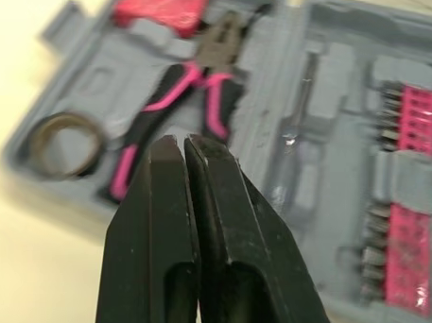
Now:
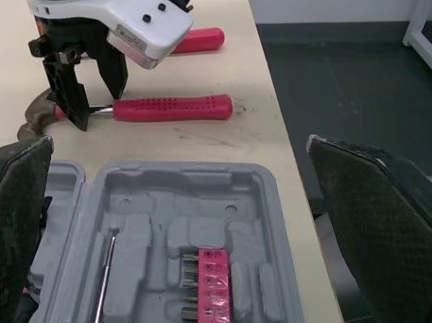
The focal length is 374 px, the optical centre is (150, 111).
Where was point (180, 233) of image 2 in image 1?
[386, 70]
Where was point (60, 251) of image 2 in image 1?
[267, 57]
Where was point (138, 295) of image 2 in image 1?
[339, 108]
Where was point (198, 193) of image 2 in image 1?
[402, 43]
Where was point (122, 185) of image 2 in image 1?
[323, 18]
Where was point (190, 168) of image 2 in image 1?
[403, 16]
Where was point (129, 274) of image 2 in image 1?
[332, 90]
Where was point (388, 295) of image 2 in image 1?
on the gripper
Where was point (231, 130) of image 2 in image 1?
out of view
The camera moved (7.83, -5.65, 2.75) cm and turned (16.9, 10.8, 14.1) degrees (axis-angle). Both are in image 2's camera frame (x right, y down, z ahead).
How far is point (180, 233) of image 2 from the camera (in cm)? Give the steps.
Same point in image 1: (386, 70)
Lens distortion: small
Corrected for the turn = (386, 70) rotated by (-16.9, -10.8, -14.1) degrees = (294, 136)
Disparity in x = 294 − 180 = 114 px
Pixels from centre = 294 − 150 = 144 px
Depth = (focal length × move right − pixels from centre × move ahead) / disparity = (374 × 7.83 − 144 × 2.75) / 114 = (2928.42 − 396) / 114 = 2532.42 / 114 = 22.2 cm
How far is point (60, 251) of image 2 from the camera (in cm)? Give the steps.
Same point in image 1: (267, 57)
Lens distortion: small
Corrected for the turn = (267, 57) rotated by (-16.9, -10.8, -14.1) degrees = (190, 150)
Disparity in x = 190 − 60 = 130 px
Pixels from centre = 190 − 150 = 40 px
Depth = (focal length × move right − pixels from centre × move ahead) / disparity = (374 × 7.83 − 40 × 2.75) / 130 = (2928.42 − 110) / 130 = 2818.42 / 130 = 21.7 cm
